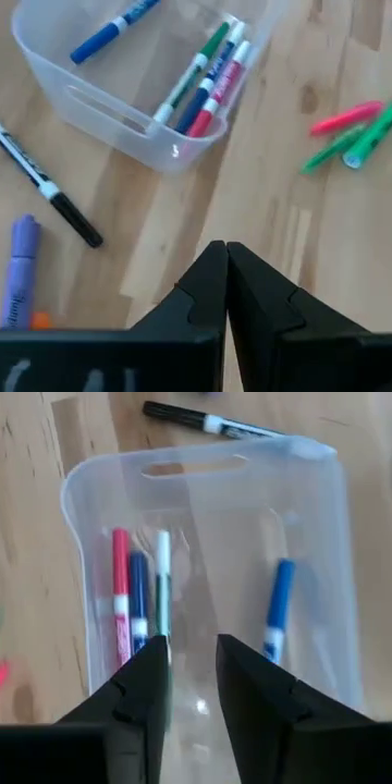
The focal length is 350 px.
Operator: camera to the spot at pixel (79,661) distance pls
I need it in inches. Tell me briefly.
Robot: 9.9 inches from the camera.
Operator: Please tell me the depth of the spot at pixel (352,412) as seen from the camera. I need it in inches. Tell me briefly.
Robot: Depth: 10.1 inches.
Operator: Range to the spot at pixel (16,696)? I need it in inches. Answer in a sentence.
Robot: It's about 9.9 inches away.
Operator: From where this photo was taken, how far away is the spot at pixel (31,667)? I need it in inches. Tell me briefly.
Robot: Depth: 9.9 inches.
